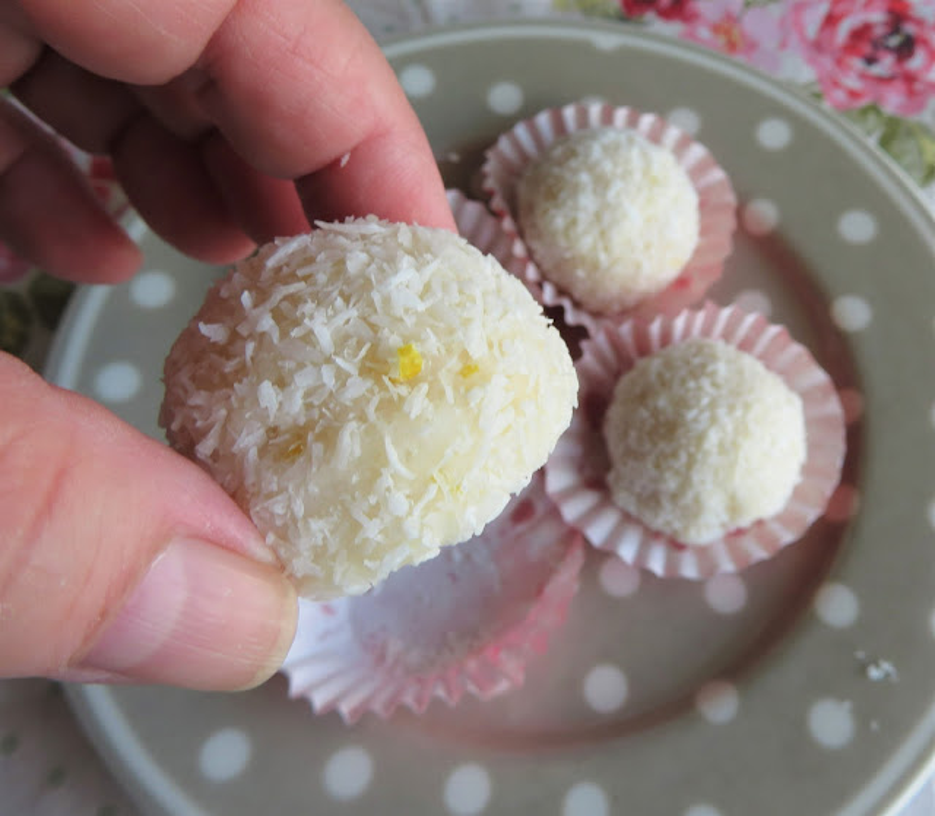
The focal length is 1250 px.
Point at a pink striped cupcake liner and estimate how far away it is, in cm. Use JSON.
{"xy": [443, 620], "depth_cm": 15.8}
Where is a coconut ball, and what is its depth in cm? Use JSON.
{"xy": [368, 395], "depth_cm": 11.0}
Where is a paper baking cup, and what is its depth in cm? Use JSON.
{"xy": [592, 455], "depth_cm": 16.9}
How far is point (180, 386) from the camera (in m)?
0.117
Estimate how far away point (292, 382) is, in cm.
11.0
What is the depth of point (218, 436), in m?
0.113
